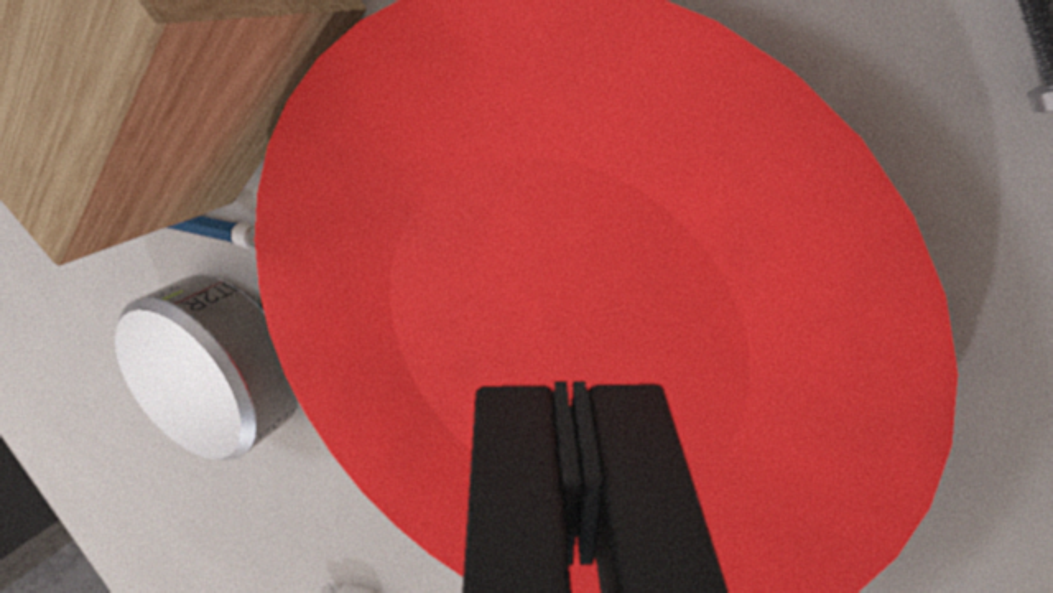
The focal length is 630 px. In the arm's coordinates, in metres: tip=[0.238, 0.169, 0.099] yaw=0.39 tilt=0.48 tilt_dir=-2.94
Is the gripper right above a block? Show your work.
Block: at (145, 107)
Where the gripper would land: (682, 248)
Error right in the picture ≈ -0.131 m
Error up in the picture ≈ 0.040 m
Picture right, in the arm's axes = (cos(yaw), sin(yaw)) = (cos(0.39), sin(0.39)) = (0.925, 0.380)
Picture up, in the arm's axes = (-sin(yaw), cos(yaw)) = (-0.380, 0.925)
Move = error right × picture right + error up × picture up = -0.131 × (0.925, 0.380) + 0.040 × (-0.380, 0.925) = (-0.136, -0.013) m
Goal = tip + move = (0.238, 0.169) + (-0.136, -0.013) = (0.102, 0.156) m
Length of the move = √((-0.136)² + (-0.013)²) = 0.137 m
Lined up (within 0.02 m)? 0.137 ≥ 0.02, so no
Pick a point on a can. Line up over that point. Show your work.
Can: at (204, 366)
Where the gripper would land: (682, 248)
Error right in the picture ≈ -0.186 m
Error up in the picture ≈ -0.076 m
Picture right, in the arm's axes = (cos(yaw), sin(yaw)) = (cos(0.39), sin(0.39)) = (0.925, 0.380)
Picture up, in the arm's axes = (-sin(yaw), cos(yaw)) = (-0.380, 0.925)
Move = error right × picture right + error up × picture up = -0.186 × (0.925, 0.380) + (-0.076) × (-0.380, 0.925) = (-0.143, -0.141) m
Goal = tip + move = (0.238, 0.169) + (-0.143, -0.141) = (0.095, 0.028) m
Length of the move = √((-0.143)² + (-0.141)²) = 0.201 m
Lined up before the move (within 0.02 m)? 0.201 ≥ 0.02, so no
